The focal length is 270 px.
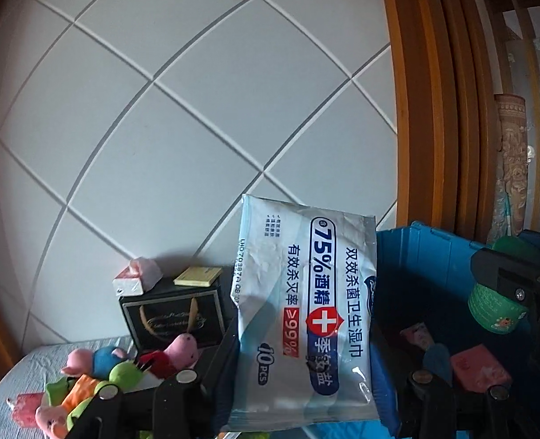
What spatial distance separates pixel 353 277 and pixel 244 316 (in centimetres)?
4.5

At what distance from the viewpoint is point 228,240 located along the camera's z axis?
760 mm

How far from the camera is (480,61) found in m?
0.659

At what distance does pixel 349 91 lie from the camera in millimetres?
754

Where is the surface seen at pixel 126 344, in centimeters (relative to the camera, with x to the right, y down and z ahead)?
(-44.0, 35.1, 67.1)

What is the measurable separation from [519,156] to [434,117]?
57.0cm

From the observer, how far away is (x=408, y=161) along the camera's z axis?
727mm

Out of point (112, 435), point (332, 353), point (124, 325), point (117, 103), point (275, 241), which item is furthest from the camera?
point (124, 325)

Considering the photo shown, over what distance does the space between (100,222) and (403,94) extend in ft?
3.101

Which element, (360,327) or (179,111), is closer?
(360,327)

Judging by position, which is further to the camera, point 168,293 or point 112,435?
point 168,293

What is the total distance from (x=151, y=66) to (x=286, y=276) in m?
0.753

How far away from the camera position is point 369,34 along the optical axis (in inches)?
28.45

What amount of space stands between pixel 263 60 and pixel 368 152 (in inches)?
16.85

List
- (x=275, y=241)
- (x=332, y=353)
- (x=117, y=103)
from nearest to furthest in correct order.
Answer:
(x=332, y=353) → (x=275, y=241) → (x=117, y=103)

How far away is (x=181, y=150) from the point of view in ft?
2.238

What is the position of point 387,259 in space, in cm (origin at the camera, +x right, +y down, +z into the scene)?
(27.5, 9.1, 59.6)

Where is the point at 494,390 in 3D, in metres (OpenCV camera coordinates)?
(0.066, 0.049, 0.048)

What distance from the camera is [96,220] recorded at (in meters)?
0.654

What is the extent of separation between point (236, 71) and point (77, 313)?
33.81 inches

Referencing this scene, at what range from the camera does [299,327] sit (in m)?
0.092

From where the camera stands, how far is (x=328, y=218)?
114 millimetres
